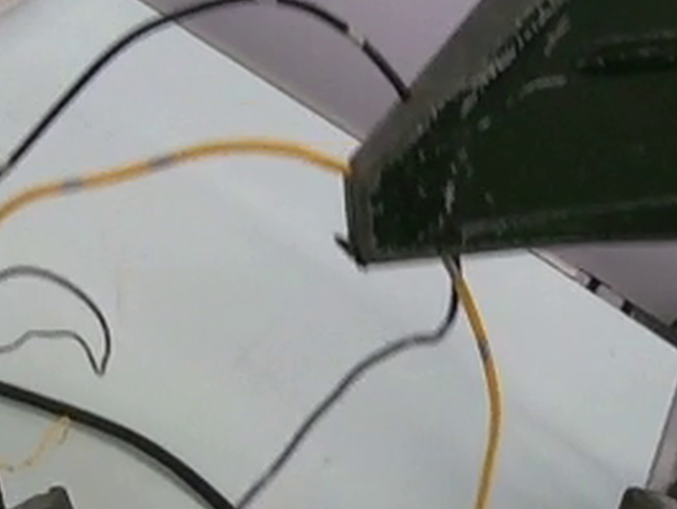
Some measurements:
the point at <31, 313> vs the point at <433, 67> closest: the point at <433, 67>
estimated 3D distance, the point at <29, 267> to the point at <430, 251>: 42.4 centimeters
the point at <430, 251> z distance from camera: 13.2 centimeters
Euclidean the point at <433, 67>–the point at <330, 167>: 54.9 centimeters
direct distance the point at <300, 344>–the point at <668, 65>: 43.4 centimeters
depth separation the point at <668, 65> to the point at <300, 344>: 42.3 centimeters
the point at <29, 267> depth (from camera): 52.0 centimeters
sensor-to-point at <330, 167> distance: 68.7 centimeters
